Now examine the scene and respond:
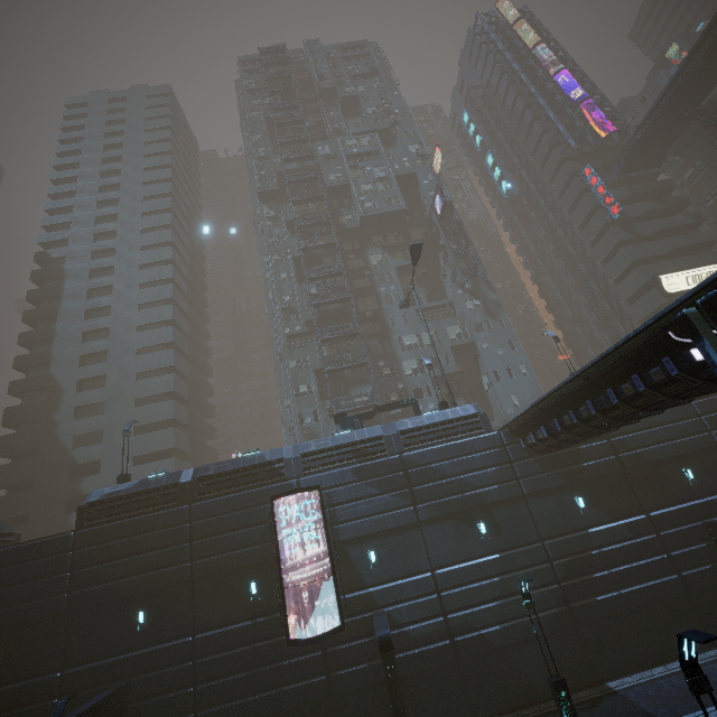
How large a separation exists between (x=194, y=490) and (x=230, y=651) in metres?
7.87

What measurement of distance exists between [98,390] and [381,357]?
98.3 ft

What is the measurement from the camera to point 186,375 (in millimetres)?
41594

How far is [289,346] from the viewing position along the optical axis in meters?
40.7

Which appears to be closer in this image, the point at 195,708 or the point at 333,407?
the point at 195,708

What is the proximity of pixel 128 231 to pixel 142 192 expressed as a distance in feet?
23.7

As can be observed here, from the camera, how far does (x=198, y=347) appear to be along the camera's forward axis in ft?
160

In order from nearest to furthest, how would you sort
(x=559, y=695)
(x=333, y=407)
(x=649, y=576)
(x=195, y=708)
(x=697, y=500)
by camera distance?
(x=559, y=695) < (x=195, y=708) < (x=649, y=576) < (x=697, y=500) < (x=333, y=407)

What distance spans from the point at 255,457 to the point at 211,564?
568 cm

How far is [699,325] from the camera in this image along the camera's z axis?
959cm

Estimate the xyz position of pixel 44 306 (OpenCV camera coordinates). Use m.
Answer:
(-37.31, -6.18, 42.56)

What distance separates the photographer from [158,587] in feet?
58.9

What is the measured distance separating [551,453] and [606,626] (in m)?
8.27

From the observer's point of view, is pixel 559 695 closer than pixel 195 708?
Yes

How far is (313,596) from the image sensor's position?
17.9 m

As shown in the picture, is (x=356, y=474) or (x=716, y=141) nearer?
(x=356, y=474)

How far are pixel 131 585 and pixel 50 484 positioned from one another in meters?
23.4

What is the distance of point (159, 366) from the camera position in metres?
38.6

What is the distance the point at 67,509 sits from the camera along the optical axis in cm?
3281

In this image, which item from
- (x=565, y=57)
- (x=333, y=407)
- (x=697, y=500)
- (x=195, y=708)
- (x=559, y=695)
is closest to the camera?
(x=559, y=695)

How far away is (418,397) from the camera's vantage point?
122 feet

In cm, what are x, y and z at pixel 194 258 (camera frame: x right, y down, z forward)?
(-2485, -1518, 5428)

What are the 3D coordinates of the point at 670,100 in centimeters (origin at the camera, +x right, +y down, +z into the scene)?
(3304, -2735, 3797)
